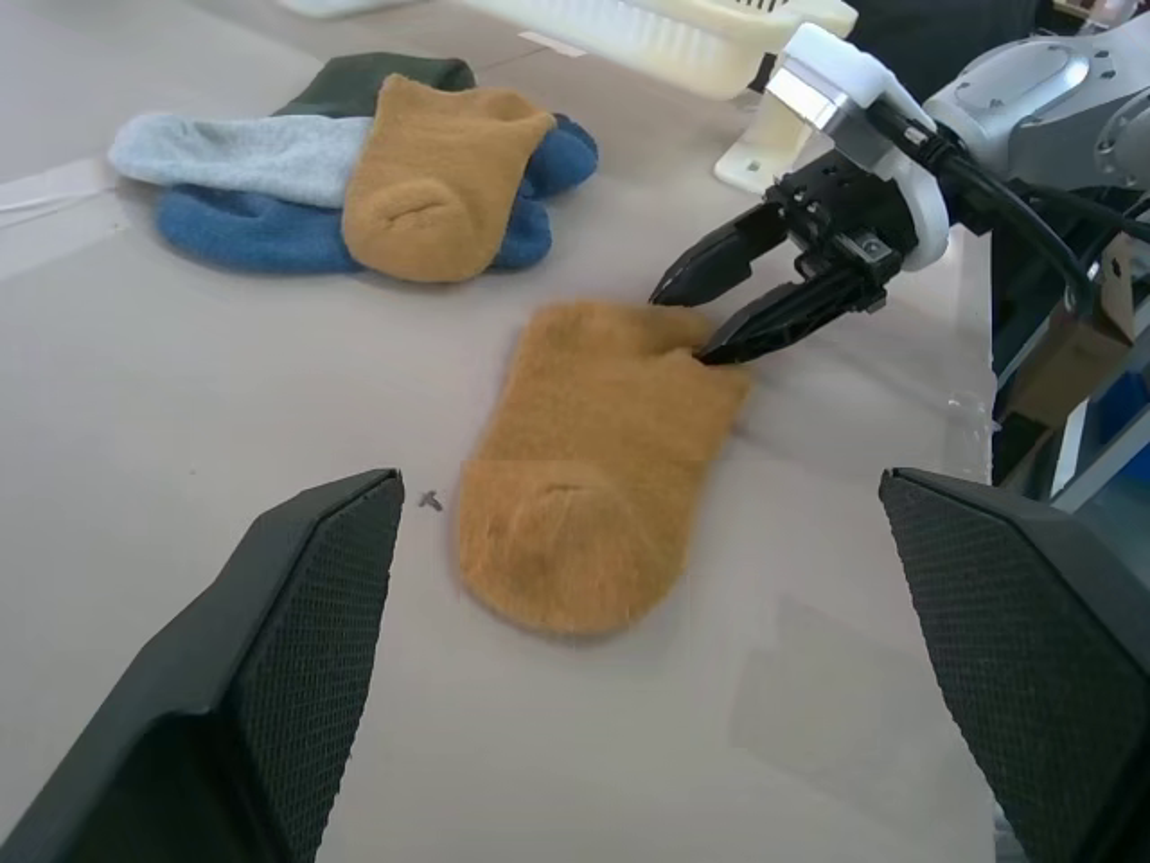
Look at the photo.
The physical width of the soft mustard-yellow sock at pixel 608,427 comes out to 7 centimeters.
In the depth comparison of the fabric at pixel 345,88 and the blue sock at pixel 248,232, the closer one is the blue sock.
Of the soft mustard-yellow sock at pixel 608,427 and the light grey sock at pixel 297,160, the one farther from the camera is the light grey sock.
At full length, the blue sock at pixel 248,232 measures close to 7 centimeters.
